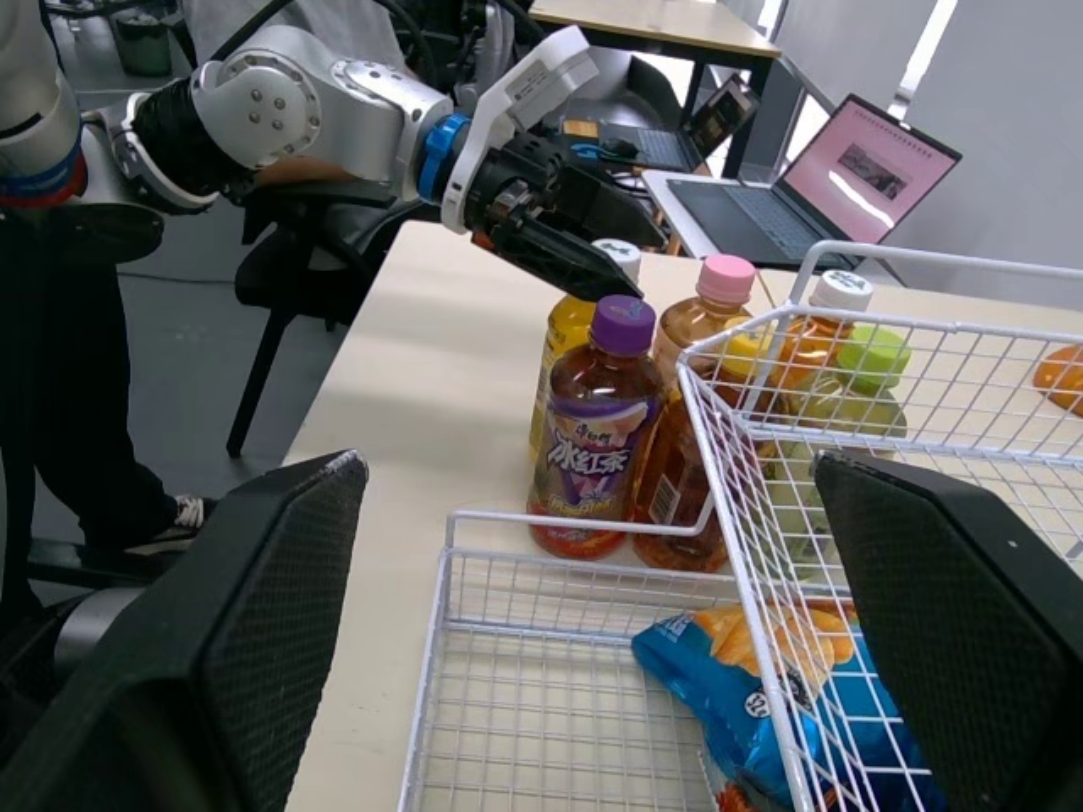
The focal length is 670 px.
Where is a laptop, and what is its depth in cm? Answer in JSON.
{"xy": [867, 168], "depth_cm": 106.9}
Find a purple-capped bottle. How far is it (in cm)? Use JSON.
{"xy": [603, 405], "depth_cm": 31.1}
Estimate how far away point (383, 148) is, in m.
0.354
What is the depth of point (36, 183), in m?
0.336
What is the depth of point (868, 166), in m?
1.066
